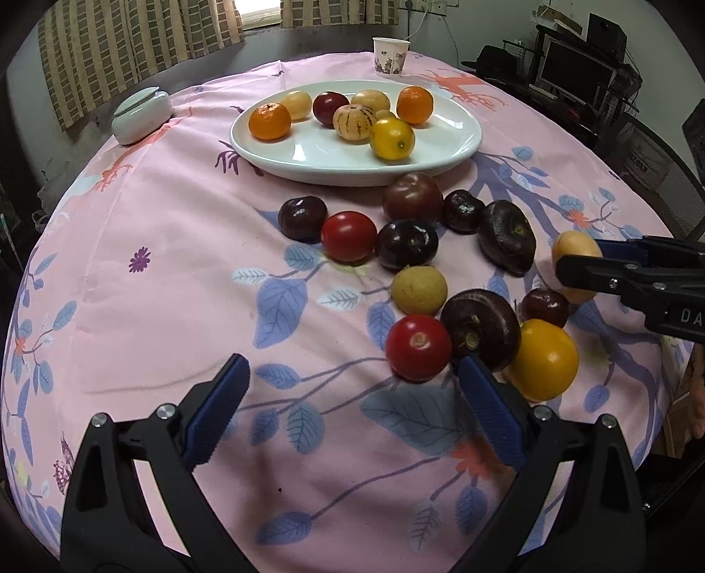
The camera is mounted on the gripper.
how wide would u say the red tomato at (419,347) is 2.9 cm.
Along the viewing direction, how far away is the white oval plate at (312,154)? 23.1 cm.
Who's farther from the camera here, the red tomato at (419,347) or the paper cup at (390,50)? The paper cup.
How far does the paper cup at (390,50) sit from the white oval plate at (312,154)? 34.9 cm.
